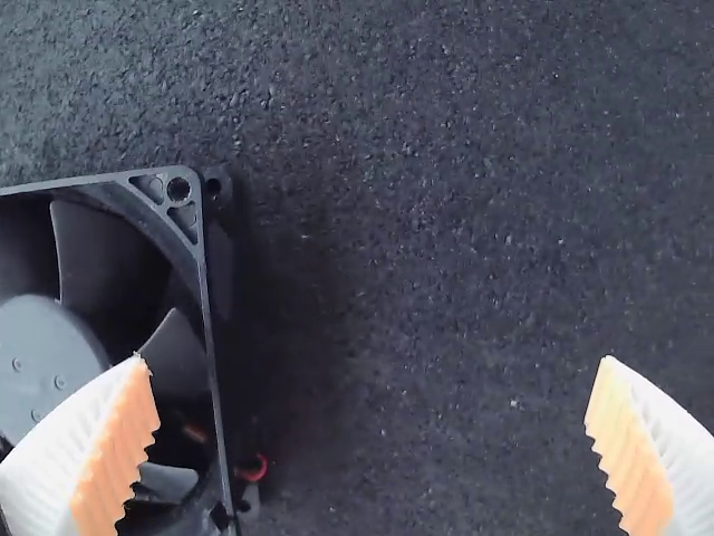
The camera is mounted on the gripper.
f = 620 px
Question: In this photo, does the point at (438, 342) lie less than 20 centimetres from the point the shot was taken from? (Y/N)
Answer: Y.

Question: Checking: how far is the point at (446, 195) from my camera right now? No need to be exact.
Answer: 14 centimetres.

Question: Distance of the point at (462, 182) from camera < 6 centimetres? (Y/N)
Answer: N.

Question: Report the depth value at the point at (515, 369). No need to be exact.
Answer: 15 centimetres.

